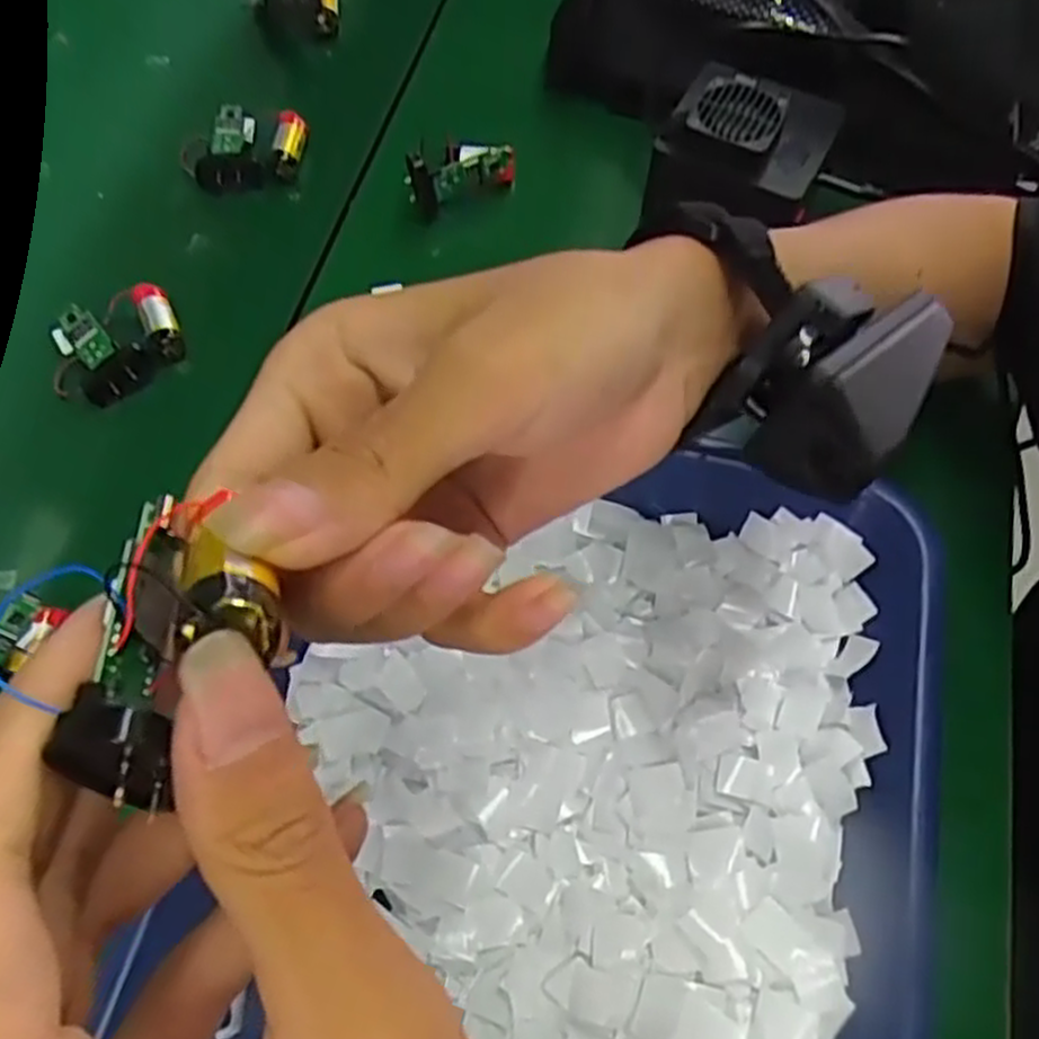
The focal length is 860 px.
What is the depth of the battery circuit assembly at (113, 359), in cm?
40.1
